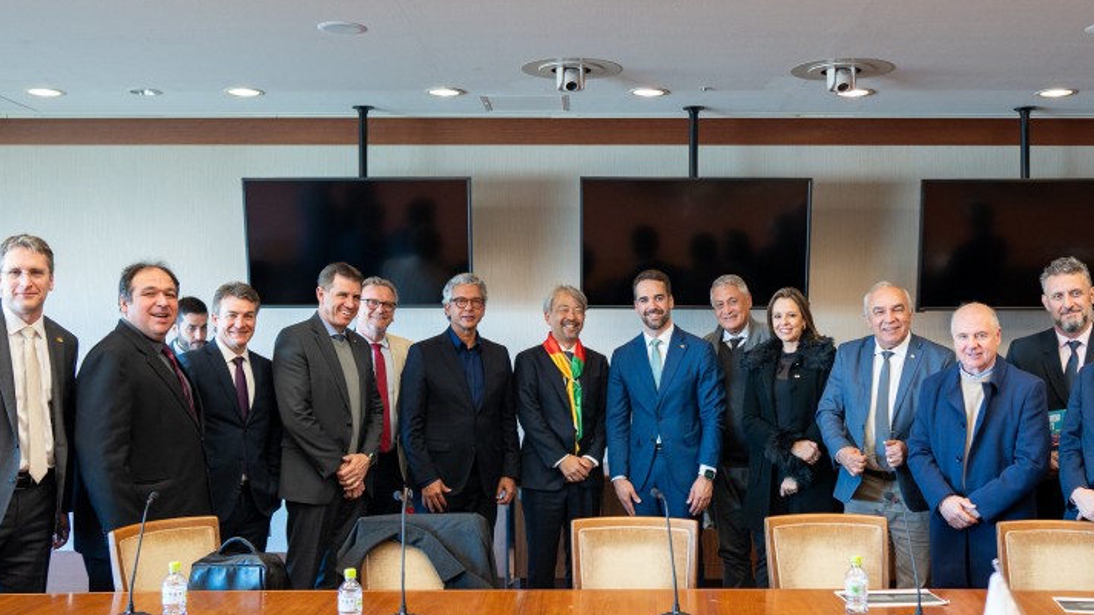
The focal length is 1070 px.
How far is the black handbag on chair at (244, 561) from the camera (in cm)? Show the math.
Edge pixels: (187, 578), (287, 577)
True span ≈ 30.4 cm
Span in pixels = √((287 − 187)² + (578 − 577)²) = 100 px
Distance from the camera = focal length × true span / span in pixels = 1070 × 30.4 / 100 = 325.3 cm
